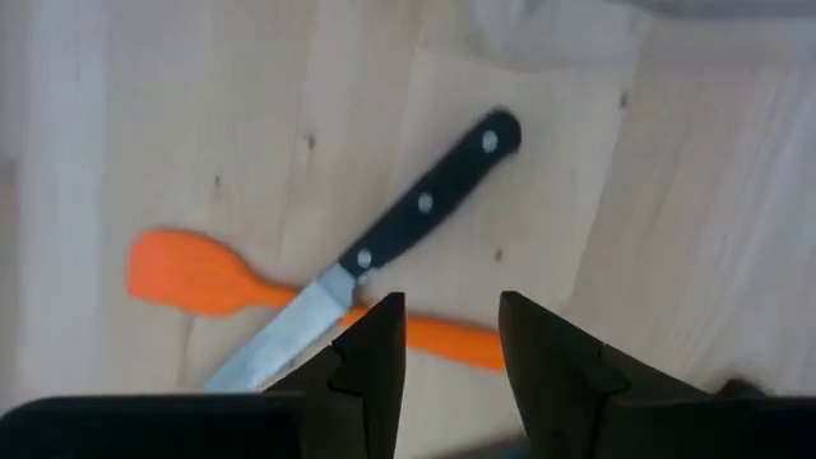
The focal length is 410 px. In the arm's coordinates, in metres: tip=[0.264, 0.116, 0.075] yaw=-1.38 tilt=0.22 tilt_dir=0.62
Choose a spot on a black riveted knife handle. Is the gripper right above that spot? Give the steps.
Black riveted knife handle: at (488, 144)
Going straight down, the gripper lands at: (450, 249)
Error right in the image: about 0.015 m
Error up in the image: about 0.045 m
Image right, in the arm's axes = (cos(yaw), sin(yaw)) = (cos(-1.38), sin(-1.38)) = (0.190, -0.982)
Image up, in the arm's axes = (-sin(yaw), cos(yaw)) = (0.982, 0.190)
Move = error right * image right + error up * image up = 0.015 * (0.190, -0.982) + 0.045 * (0.982, 0.190) = (0.047, -0.006) m
New position = tip + move = (0.264, 0.116) + (0.047, -0.006) = (0.311, 0.110) m
Distance to move = sqrt(0.047^2 + (-0.006)^2) = 0.047 m
Lined up (within 0.02 m)? 0.047 >= 0.02, so no
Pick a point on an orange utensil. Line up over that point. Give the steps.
Orange utensil: at (188, 274)
Going straight down, the gripper lands at: (450, 249)
Error right in the image: about -0.127 m
Error up in the image: about -0.014 m
Image right, in the arm's axes = (cos(yaw), sin(yaw)) = (cos(-1.38), sin(-1.38)) = (0.190, -0.982)
Image up, in the arm's axes = (-sin(yaw), cos(yaw)) = (0.982, 0.190)
Move = error right * image right + error up * image up = -0.127 * (0.190, -0.982) + (-0.014) * (0.982, 0.190) = (-0.038, 0.122) m
New position = tip + move = (0.264, 0.116) + (-0.038, 0.122) = (0.226, 0.238) m
Distance to move = sqrt((-0.038)^2 + 0.122^2) = 0.128 m
Already lined up (within 0.02 m)? 0.128 >= 0.02, so no
